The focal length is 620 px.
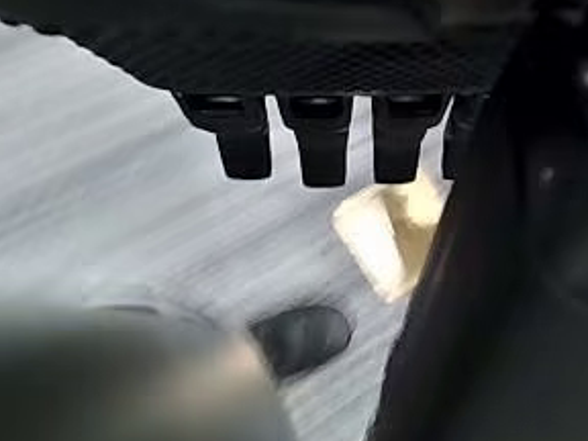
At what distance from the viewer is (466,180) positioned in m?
0.062

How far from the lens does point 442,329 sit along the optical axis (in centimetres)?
6.4

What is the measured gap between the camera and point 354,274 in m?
0.646

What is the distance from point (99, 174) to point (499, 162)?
2.035 ft

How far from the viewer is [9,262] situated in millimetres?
619

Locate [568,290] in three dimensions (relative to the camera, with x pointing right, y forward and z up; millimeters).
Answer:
(24, 51, -6)

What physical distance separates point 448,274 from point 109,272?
0.590 meters

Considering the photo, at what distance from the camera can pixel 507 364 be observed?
0.187 feet

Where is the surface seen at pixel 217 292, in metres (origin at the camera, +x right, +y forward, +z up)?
(-0.073, 0.627, -0.073)

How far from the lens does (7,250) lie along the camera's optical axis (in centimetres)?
62.2

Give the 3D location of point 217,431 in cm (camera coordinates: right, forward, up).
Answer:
(-1.6, 13.2, -4.5)

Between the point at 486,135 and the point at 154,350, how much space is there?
0.118m

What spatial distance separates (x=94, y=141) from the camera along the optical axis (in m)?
0.646

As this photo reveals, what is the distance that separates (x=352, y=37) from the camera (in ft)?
0.225

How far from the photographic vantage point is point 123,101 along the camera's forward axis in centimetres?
65.8

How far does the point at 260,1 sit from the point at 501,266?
3.4cm
